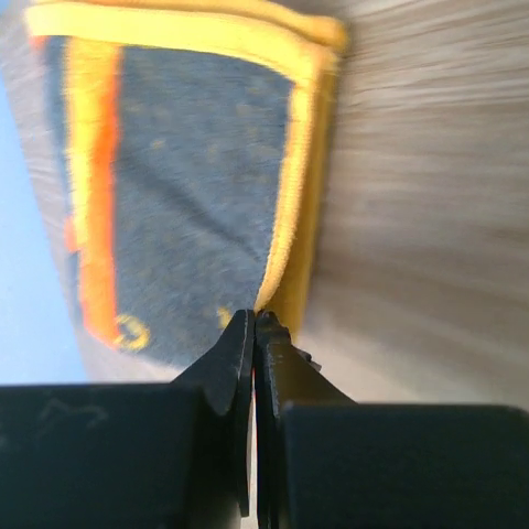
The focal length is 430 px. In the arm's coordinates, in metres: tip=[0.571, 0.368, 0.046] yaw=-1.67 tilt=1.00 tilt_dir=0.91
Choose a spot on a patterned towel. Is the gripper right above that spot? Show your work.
Patterned towel: at (190, 105)
Where the gripper would land: (290, 303)
Offset right in the image ≈ -0.042 m
Offset up in the image ≈ 0.066 m
Image right, in the arm's axes = (cos(yaw), sin(yaw)) = (cos(-1.67), sin(-1.67)) = (-0.099, -0.995)
Image up, in the arm's axes = (-sin(yaw), cos(yaw)) = (0.995, -0.099)
Move = offset right × image right + offset up × image up = -0.042 × (-0.099, -0.995) + 0.066 × (0.995, -0.099) = (0.070, 0.035) m
Goal = tip + move = (0.571, 0.368) + (0.070, 0.035) = (0.641, 0.403) m
Length of the move = √(0.070² + 0.035²) = 0.078 m
Lined up (within 0.02 m)? 0.078 ≥ 0.02, so no
